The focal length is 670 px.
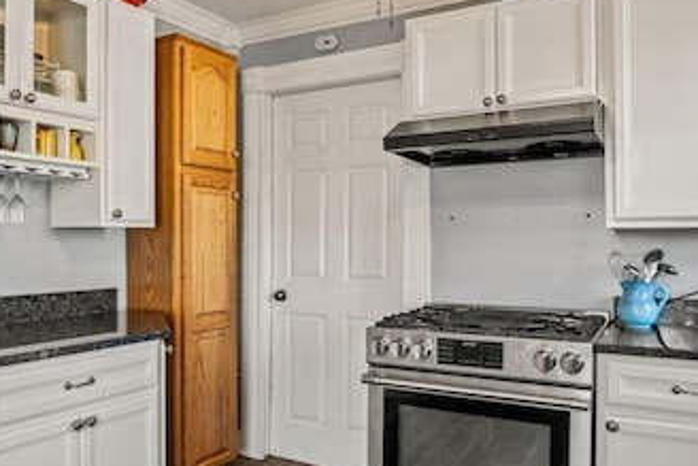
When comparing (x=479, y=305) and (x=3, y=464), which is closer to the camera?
(x=3, y=464)

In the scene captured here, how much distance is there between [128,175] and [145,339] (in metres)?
0.76

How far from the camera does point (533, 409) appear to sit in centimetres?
242

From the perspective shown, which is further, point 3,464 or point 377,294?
point 377,294

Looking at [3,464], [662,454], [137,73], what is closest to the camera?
[3,464]

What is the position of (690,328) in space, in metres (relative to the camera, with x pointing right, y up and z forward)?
(1.30, -0.37, 2.85)

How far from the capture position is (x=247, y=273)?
3.83m

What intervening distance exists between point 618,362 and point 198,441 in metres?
1.85

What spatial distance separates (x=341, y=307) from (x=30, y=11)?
2153mm

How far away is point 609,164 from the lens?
277 cm

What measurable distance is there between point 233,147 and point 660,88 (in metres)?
1.91

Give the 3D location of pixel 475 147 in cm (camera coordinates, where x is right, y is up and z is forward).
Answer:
(51, 36, 293)

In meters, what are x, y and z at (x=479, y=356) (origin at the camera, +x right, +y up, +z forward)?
(0.44, -0.43, 2.47)

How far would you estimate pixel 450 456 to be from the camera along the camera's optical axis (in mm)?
2538

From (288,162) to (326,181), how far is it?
269 millimetres

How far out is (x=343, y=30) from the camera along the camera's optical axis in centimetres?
366

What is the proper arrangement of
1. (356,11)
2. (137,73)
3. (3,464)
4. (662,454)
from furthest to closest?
1. (356,11)
2. (137,73)
3. (662,454)
4. (3,464)

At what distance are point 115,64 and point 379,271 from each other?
1700 mm

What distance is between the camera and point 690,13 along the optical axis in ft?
8.62

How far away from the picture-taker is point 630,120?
2.71m

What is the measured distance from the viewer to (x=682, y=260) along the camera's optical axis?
294cm

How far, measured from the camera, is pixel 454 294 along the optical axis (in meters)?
3.36

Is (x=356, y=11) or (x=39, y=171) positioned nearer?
(x=39, y=171)
